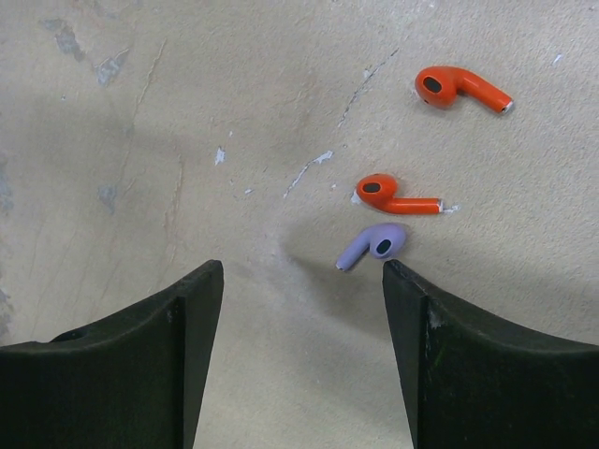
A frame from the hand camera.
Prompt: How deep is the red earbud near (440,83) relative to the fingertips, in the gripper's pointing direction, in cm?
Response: About 3.2 cm, forward only.

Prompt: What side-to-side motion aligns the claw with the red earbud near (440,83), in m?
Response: Around 0.046 m right.

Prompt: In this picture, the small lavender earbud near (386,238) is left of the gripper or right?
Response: Should be right.

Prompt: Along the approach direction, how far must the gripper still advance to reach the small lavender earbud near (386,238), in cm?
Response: 0.9 cm.

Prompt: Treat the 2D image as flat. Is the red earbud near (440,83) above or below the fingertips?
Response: In the 2D image, the red earbud near (440,83) is above the fingertips.

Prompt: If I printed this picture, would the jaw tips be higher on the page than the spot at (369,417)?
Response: Yes.

